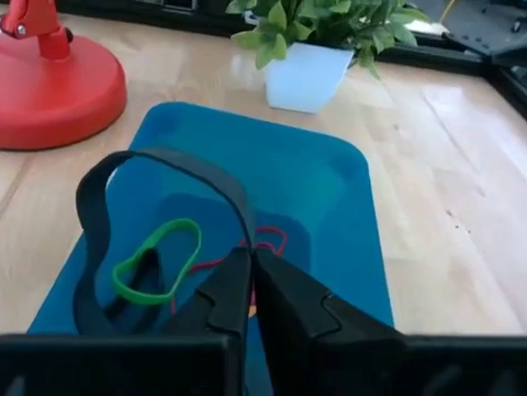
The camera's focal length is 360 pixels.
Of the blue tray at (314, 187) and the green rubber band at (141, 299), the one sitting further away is the blue tray.
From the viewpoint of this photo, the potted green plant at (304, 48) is 28.6 cm away.
